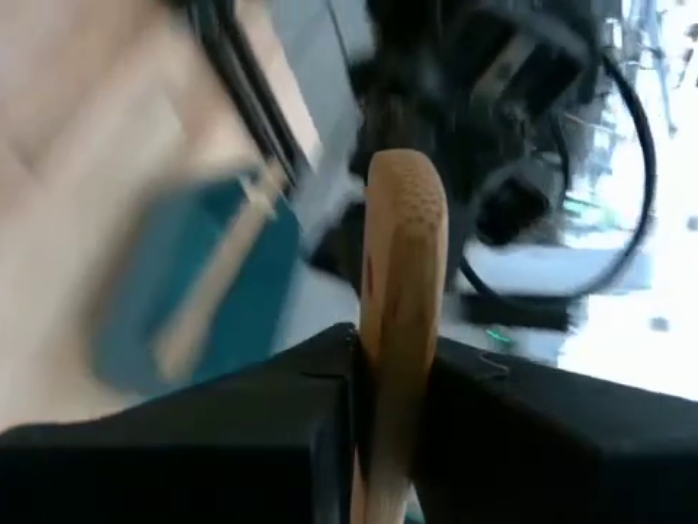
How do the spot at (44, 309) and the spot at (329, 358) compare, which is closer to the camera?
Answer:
the spot at (329, 358)
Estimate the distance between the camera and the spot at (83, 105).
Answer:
about 44.7 centimetres
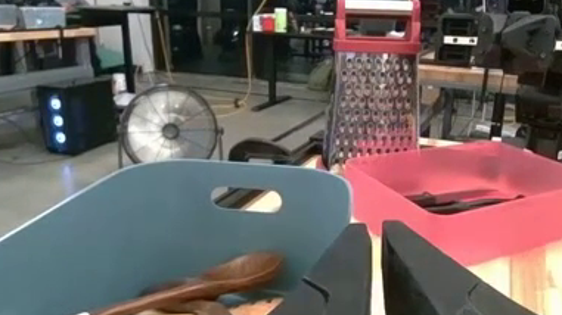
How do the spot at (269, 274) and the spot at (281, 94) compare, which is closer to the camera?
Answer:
the spot at (269, 274)
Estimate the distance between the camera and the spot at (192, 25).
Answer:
about 562.1 centimetres
